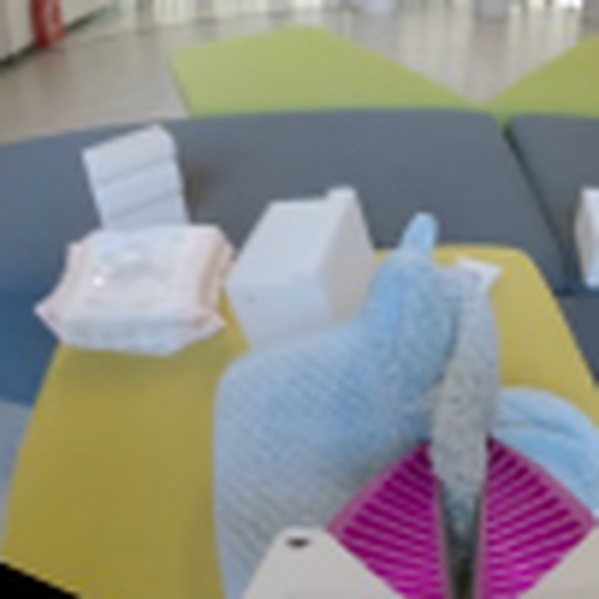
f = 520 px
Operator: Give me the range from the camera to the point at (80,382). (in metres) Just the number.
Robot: 0.380
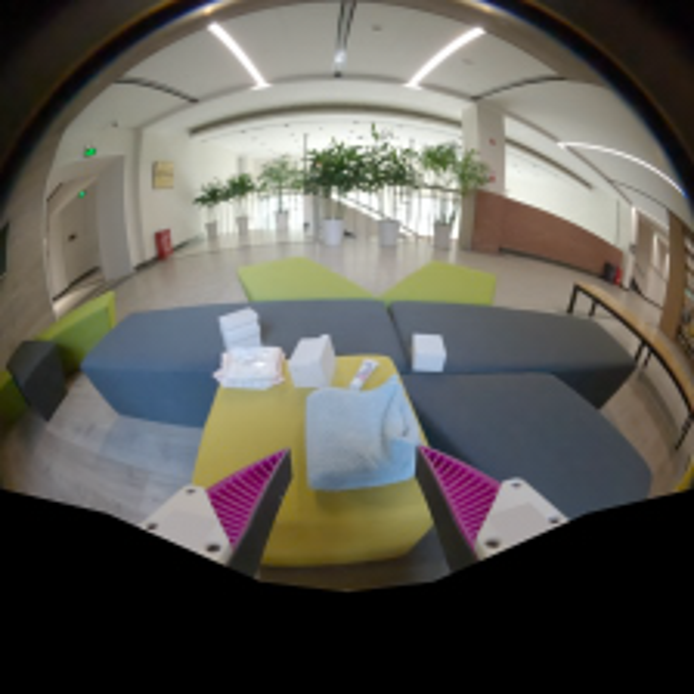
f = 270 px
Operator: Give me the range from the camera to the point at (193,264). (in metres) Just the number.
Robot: 3.522
